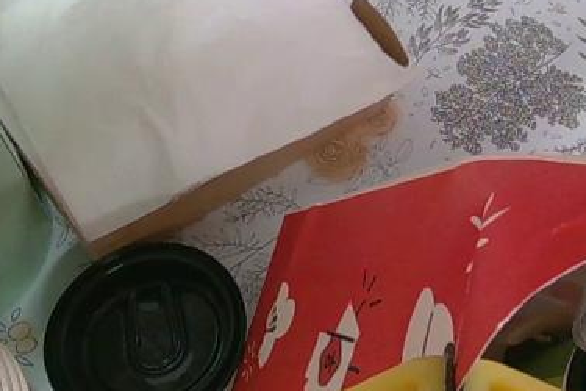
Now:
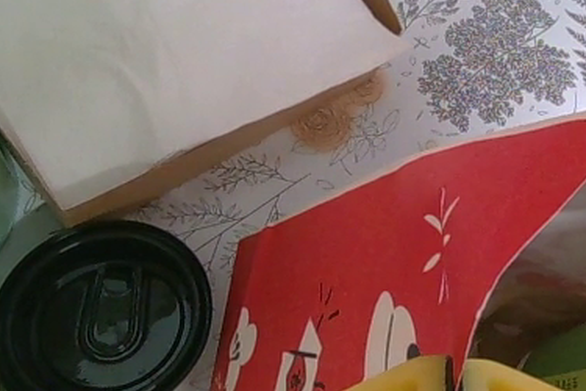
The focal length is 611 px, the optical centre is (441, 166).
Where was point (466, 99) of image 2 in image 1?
[479, 126]
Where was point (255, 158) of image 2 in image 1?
[272, 190]
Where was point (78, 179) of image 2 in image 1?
[103, 213]
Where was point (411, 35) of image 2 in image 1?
[423, 66]
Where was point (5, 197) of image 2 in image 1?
[37, 233]
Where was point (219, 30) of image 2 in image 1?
[234, 70]
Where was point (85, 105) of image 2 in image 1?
[110, 144]
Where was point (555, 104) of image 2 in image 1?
[569, 127]
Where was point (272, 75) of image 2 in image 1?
[284, 110]
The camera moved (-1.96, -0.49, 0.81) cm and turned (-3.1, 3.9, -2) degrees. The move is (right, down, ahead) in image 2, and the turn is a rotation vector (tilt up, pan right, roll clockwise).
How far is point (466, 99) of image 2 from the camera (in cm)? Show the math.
Same point in image 1: (479, 126)
Lens distortion: small
Corrected for the turn = (479, 126) rotated by (3.1, -3.9, 2) degrees = (439, 93)
Disparity in x = 439 - 466 = -27 px
Pixels from centre = 439 - 441 = -2 px
Depth = (focal length * move right - pixels from centre * move ahead) / disparity = (611 * (-1.96) - (-2) * 0.81) / (-27) = (-1197.56 - (-1.62)) / (-27) = -1195.94 / (-27) = 44.3 cm
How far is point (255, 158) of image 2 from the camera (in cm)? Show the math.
Same point in image 1: (272, 190)
Lens distortion: small
Corrected for the turn = (272, 190) rotated by (3.1, -3.9, 2) degrees = (226, 150)
Disparity in x = 226 - 255 = -29 px
Pixels from centre = 226 - 441 = -215 px
Depth = (focal length * move right - pixels from centre * move ahead) / disparity = (611 * (-1.96) - (-215) * 0.81) / (-29) = (-1197.56 - (-174.15)) / (-29) = -1023.41 / (-29) = 35.3 cm
